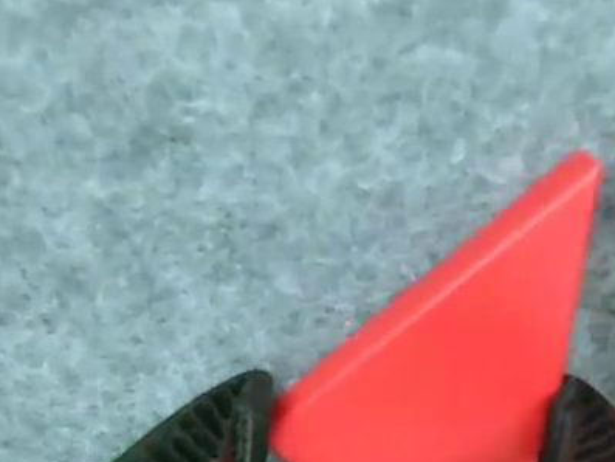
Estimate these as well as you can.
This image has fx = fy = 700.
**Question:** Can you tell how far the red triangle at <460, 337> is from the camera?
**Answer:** 103 mm

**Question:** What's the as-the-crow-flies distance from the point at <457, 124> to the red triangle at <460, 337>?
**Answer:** 31 mm

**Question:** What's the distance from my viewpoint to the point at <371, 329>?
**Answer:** 110 mm

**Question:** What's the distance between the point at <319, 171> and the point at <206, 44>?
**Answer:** 24 mm

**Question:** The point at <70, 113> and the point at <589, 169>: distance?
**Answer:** 75 mm

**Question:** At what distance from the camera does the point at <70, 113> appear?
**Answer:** 104 mm

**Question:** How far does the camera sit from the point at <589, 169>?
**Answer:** 97 mm

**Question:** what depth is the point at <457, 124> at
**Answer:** 101 mm

